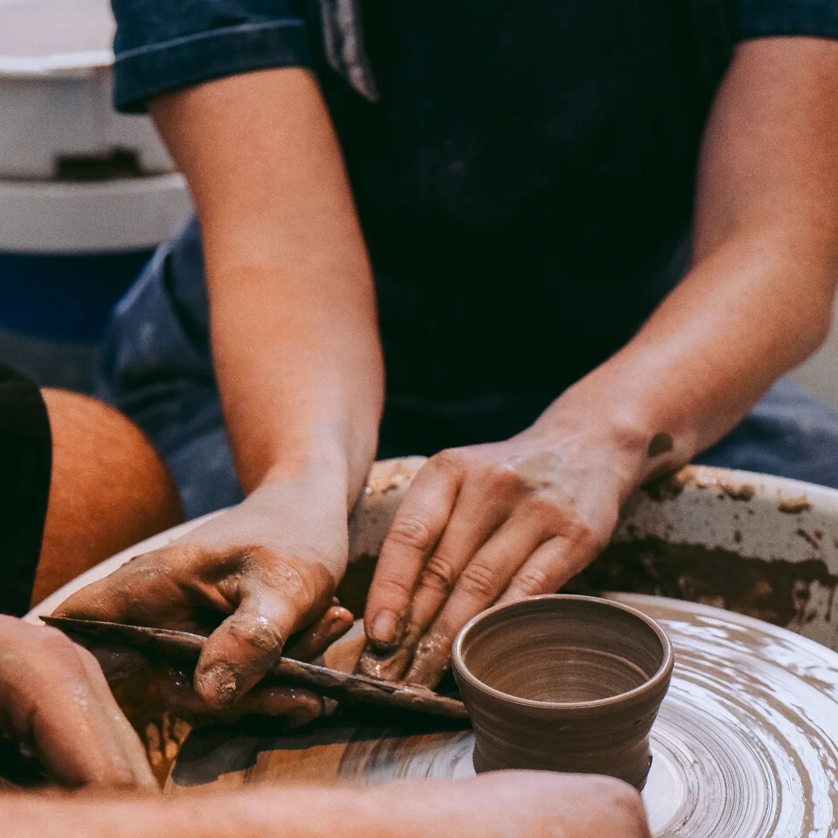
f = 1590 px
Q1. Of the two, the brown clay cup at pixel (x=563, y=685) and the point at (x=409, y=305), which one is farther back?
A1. The point at (x=409, y=305), by depth.

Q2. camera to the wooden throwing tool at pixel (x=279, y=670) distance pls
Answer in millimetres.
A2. Around 693 mm.

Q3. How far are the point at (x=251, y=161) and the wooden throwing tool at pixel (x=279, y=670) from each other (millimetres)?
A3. Around 306 mm, point to point.

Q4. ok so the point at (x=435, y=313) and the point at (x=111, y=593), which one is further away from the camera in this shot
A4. It would be the point at (x=435, y=313).

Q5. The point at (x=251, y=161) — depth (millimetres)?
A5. That's 867 mm.

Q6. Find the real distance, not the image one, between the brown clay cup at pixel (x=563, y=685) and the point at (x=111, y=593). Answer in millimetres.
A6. Roughly 207 mm in a straight line.

